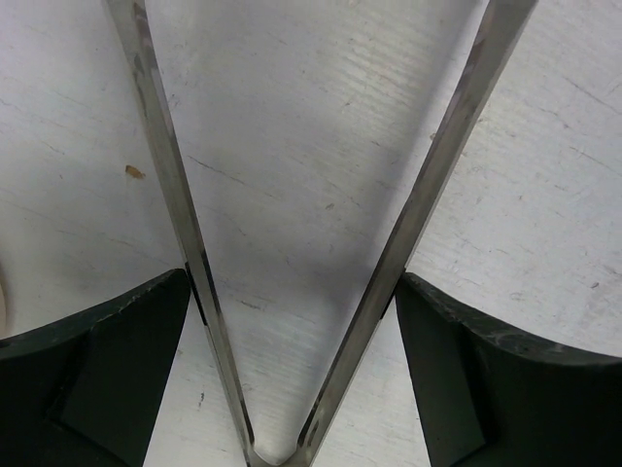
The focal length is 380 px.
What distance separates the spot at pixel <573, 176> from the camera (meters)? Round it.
0.14 meters

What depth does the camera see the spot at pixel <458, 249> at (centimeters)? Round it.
15 centimeters

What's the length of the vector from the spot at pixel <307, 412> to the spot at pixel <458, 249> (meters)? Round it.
0.10 meters

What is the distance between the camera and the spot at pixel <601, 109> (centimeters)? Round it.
13 centimeters

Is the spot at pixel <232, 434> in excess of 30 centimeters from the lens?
no

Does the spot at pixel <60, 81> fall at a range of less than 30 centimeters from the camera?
yes

